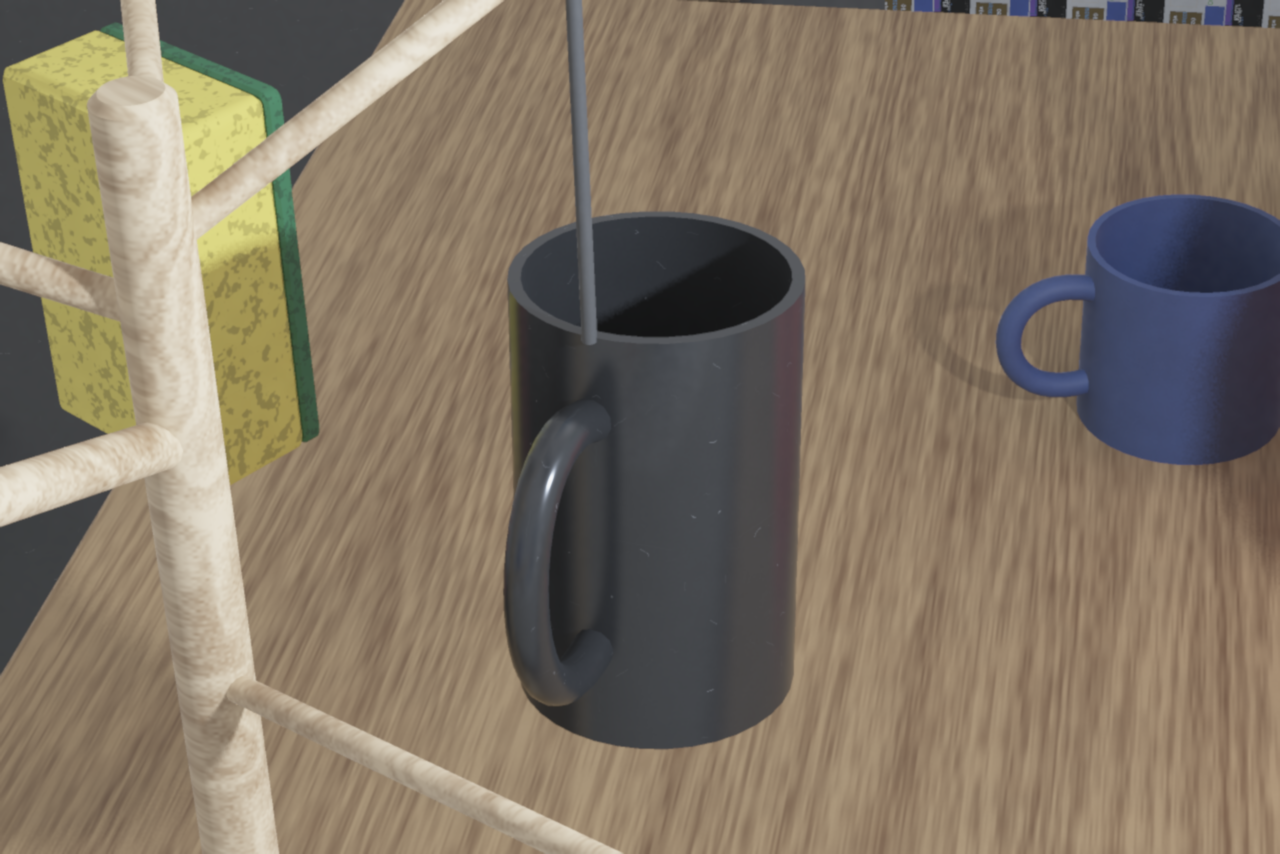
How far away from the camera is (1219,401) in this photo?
1.052 m

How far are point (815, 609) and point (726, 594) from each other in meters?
0.369

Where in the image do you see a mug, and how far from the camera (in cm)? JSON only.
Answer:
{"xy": [655, 478], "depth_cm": 61.2}

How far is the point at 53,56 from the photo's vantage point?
0.763 metres

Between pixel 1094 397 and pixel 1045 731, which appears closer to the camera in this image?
pixel 1045 731

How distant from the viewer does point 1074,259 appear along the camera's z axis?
1205 mm

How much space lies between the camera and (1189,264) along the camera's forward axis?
3.633ft

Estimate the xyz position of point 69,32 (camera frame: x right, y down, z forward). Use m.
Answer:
(-0.765, -0.529, 3.692)

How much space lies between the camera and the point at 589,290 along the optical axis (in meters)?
0.590

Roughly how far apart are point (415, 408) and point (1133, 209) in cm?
29.8

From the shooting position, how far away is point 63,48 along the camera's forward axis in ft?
2.517

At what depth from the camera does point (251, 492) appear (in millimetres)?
1071

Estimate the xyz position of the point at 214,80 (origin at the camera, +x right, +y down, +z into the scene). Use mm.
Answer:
(-115, -94, 746)

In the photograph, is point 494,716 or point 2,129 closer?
point 494,716

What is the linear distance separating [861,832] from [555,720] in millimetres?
264

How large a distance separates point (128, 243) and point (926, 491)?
0.575 m

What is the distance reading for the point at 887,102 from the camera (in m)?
1.339

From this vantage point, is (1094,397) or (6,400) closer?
(1094,397)
